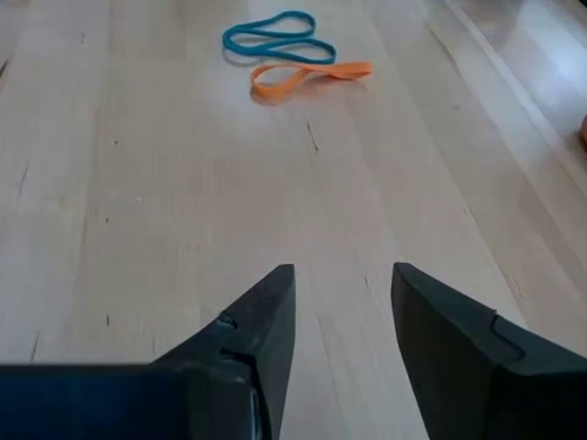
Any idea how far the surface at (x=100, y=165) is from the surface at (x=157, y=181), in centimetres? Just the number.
2.9

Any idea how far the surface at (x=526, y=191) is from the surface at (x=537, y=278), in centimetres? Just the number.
6.1

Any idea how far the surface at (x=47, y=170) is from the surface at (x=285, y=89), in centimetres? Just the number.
13.9

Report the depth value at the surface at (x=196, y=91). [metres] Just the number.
0.244

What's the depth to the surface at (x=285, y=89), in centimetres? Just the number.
24.9

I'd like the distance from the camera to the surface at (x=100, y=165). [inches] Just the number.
7.9

